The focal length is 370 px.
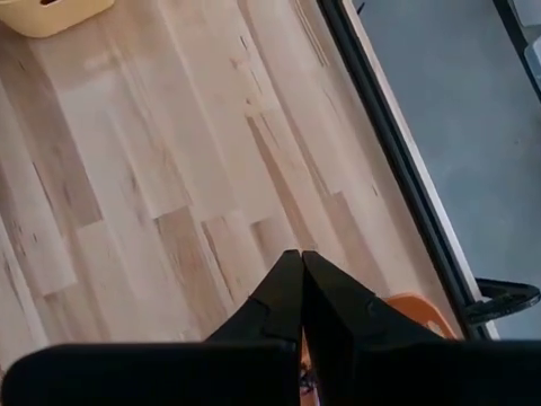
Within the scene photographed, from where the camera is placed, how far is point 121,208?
1.231 ft

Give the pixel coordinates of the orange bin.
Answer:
[416, 314]

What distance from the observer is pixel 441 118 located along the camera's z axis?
1.444 metres

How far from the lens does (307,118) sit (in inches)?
16.75

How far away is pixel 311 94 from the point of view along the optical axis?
43.0 centimetres

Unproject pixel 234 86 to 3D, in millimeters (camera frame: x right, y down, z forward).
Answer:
(-40, -132, 415)

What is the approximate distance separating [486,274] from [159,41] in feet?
4.735

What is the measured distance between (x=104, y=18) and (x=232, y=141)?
19.3cm

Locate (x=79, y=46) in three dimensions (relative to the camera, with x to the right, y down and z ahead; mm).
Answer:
(-204, -166, 388)

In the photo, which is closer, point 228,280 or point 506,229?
point 228,280

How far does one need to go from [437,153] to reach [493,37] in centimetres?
60.2

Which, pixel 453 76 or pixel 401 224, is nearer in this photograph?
pixel 401 224

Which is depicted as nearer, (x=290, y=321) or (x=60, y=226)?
(x=290, y=321)

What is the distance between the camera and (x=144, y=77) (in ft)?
1.303

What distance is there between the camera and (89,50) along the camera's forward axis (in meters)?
0.390

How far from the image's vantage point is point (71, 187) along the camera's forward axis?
0.369 metres

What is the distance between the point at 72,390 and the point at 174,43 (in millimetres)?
431

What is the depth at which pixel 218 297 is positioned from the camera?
0.382 m
